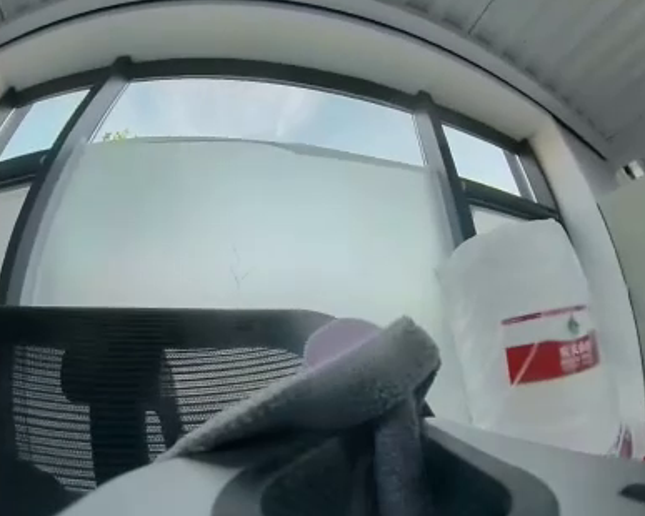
What's the depth to point (289, 263)? No need to be exact.
Approx. 0.87 meters.
Please tell me the depth of point (197, 125) as seen from the camera. No need to be exact.
Approx. 1.08 meters.
How far away from the viewer does point (330, 115) sit? No need to be exact.
Approx. 1.23 meters.
